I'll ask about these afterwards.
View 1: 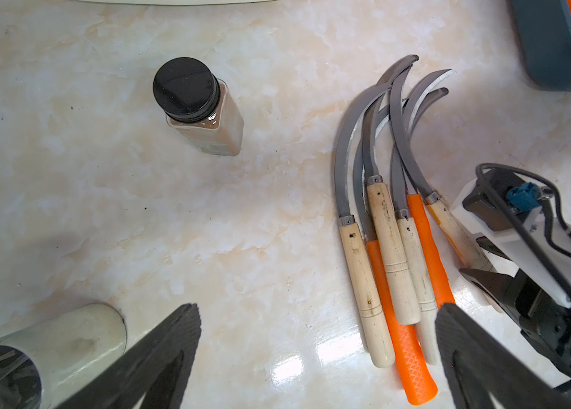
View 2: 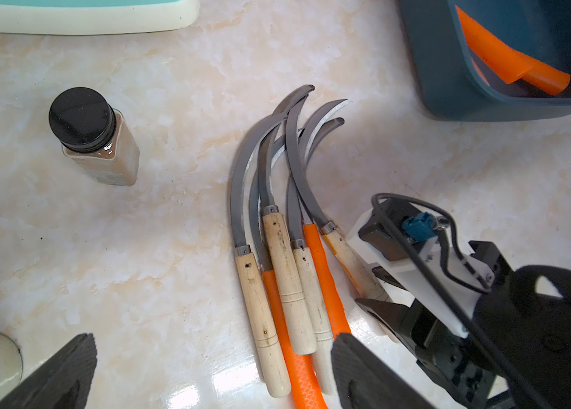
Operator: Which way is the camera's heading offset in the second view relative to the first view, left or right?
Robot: right
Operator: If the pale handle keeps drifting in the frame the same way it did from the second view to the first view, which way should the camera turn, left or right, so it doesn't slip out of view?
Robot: right
